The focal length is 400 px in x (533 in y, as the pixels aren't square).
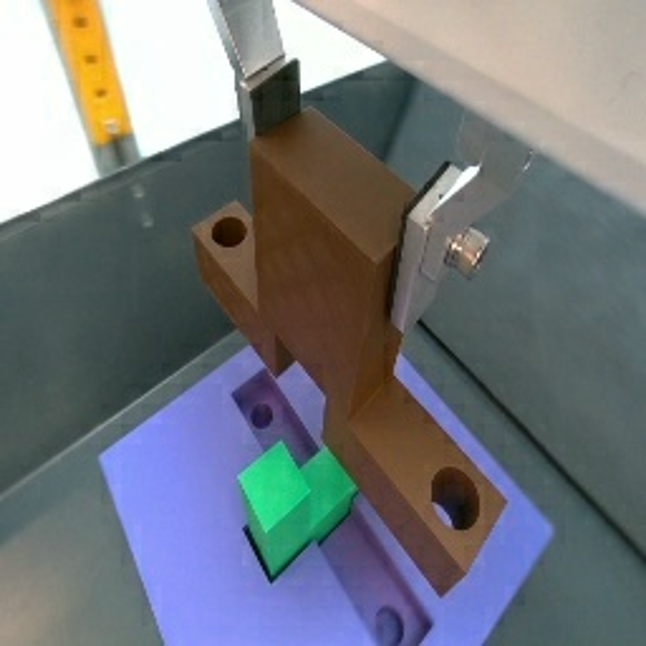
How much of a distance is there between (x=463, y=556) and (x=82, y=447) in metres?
0.329

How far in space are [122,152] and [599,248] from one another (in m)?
0.419

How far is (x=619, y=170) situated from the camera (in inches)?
2.37

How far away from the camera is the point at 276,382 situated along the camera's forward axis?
1.060 ft

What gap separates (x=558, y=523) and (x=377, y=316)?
11.56 inches

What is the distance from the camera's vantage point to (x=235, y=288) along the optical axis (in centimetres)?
20.4

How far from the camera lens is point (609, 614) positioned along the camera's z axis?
291mm

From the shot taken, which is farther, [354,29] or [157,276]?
[157,276]

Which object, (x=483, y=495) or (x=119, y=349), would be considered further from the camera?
(x=119, y=349)

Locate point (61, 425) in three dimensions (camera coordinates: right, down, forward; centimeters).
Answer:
(-21.7, 6.6, 33.3)

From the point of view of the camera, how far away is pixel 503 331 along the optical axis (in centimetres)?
37.6

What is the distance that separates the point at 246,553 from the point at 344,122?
32.2cm

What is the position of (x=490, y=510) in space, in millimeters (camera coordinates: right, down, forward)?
(67, 55, 151)

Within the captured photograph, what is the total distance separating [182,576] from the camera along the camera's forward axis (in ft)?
0.801

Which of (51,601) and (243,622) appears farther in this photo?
(51,601)

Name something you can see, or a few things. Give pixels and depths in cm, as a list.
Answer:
- green block (286,493): 21.9 cm
- board (177,516): 26.3 cm
- yellow strip (92,71): 30.4 cm

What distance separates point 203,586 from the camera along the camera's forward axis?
242 millimetres

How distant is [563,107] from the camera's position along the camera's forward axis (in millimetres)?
62
